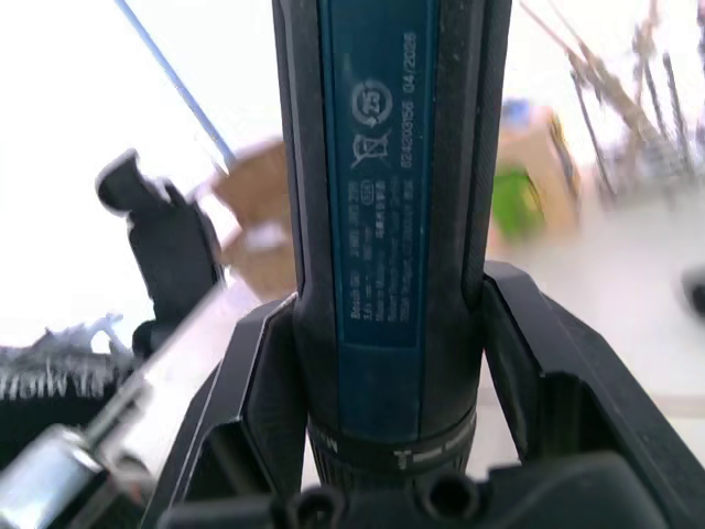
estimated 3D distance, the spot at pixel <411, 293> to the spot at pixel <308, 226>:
0.8 inches
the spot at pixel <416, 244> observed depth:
2.6 inches
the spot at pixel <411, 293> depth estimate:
2.7 inches
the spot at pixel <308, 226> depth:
2.7 inches
